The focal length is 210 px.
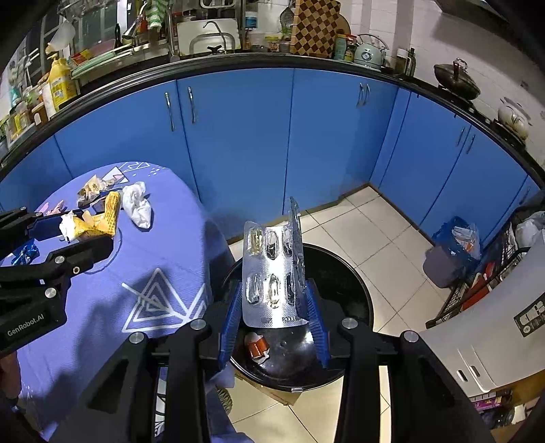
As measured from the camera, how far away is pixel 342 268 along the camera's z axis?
302mm

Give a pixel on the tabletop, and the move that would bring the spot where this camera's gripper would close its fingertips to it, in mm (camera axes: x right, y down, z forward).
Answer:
(102, 290), offset (-204, 34, 50)

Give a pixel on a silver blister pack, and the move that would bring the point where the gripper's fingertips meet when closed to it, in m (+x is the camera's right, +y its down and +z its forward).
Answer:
[272, 276], offset (-0.001, -0.007, 0.003)

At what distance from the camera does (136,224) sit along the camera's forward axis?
24.9 centimetres

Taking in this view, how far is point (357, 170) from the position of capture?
1.10 meters

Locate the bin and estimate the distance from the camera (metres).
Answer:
(340, 272), 0.309 metres

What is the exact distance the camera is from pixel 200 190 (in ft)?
2.21

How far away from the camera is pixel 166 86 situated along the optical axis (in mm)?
379

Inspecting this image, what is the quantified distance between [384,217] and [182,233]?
1.19 metres

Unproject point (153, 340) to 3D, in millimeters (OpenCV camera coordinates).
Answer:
(-49, 45, 67)

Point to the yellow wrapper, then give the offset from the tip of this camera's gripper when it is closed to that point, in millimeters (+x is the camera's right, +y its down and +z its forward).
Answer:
(102,218), offset (-131, -46, -9)

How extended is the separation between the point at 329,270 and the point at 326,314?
9.88 inches

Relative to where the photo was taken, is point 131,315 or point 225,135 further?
point 225,135

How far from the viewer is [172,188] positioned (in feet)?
0.99

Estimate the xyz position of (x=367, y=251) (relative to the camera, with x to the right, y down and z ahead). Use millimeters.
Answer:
(472, 100, 959)

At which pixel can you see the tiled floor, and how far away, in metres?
(385, 218), 1.123 metres

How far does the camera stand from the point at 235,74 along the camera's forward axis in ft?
1.49

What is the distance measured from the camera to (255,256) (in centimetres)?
14.0

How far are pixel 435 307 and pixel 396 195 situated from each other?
70.9 cm

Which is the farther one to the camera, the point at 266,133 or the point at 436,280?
the point at 436,280

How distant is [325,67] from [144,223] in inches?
28.81

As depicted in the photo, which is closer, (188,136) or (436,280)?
(188,136)
